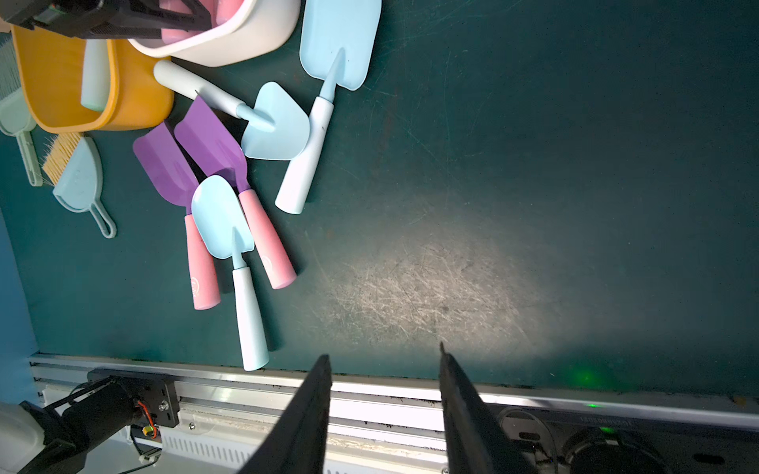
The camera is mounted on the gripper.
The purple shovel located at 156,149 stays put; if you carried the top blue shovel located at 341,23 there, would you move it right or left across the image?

left

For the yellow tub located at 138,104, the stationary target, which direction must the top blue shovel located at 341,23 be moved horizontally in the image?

left

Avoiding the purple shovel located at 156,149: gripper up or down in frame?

down

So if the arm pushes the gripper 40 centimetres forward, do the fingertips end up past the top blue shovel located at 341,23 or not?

yes

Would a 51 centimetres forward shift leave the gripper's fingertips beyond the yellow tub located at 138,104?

yes

